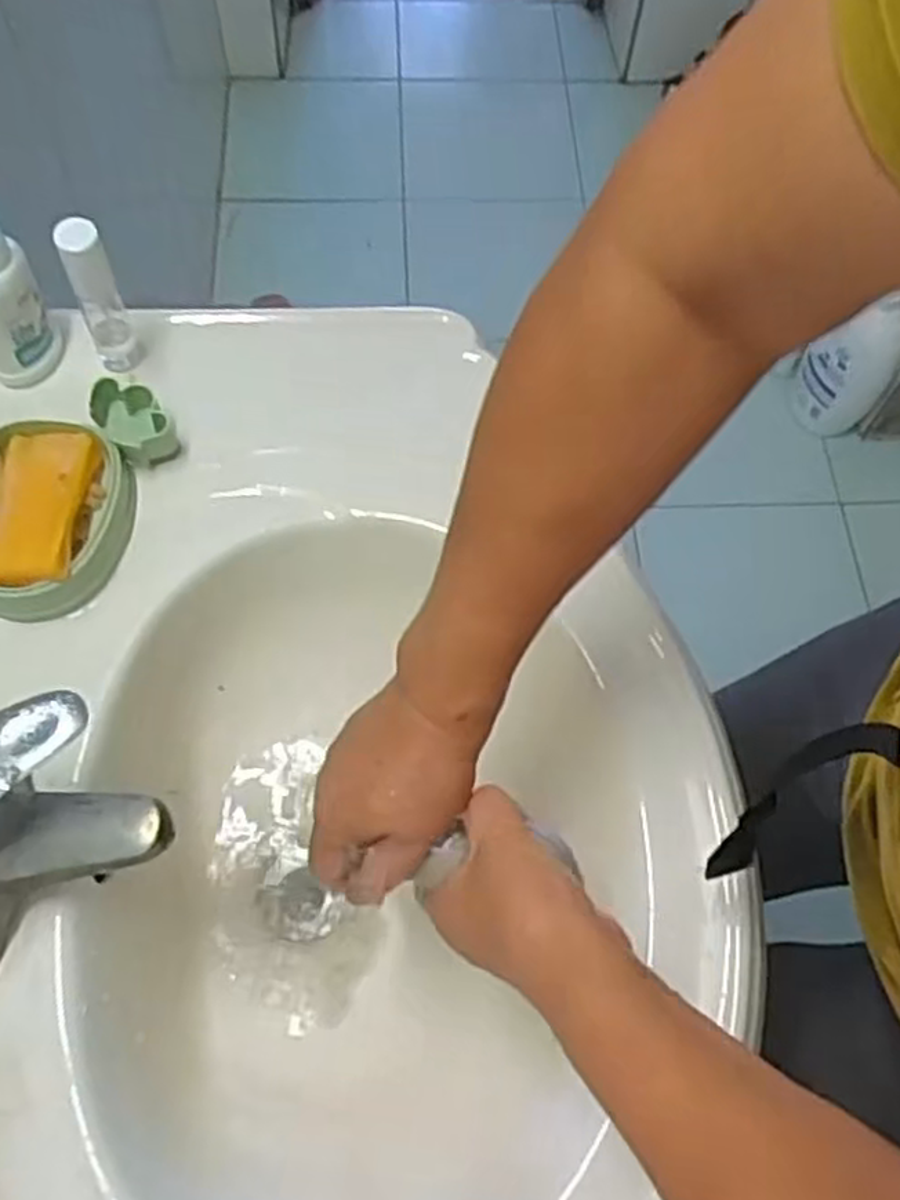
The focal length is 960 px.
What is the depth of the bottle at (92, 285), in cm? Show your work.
Edge pixels: (67, 217), (127, 372)
Real span ≈ 10.5 cm
Span in the image = √((127 − 67)² + (372 − 217)²) = 166 px
Depth = focal length × real span / span in the image = 960 × 10.5 / 166 = 60.7 cm
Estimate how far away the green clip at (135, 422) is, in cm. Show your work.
Edge pixels: (99, 378), (170, 461)
Real span ≈ 6.9 cm
Span in the image = √((170 − 99)² + (461 − 378)²) = 109 px
Depth = focal length × real span / span in the image = 960 × 6.9 / 109 = 60.8 cm
